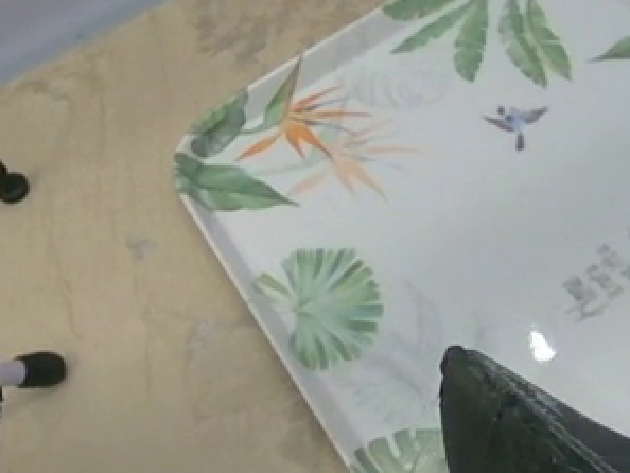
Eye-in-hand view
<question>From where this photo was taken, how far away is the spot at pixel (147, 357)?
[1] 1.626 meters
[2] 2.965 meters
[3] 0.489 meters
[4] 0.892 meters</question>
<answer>3</answer>
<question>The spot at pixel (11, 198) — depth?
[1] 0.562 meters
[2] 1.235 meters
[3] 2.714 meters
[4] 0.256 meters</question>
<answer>1</answer>
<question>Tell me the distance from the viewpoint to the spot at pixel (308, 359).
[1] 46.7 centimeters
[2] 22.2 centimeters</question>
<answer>1</answer>
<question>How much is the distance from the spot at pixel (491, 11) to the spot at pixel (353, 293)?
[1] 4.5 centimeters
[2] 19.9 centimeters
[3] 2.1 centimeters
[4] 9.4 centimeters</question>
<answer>2</answer>
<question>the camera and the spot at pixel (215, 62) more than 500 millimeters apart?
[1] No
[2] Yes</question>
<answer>2</answer>
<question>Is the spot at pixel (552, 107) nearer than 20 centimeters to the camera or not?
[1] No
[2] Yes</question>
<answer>1</answer>
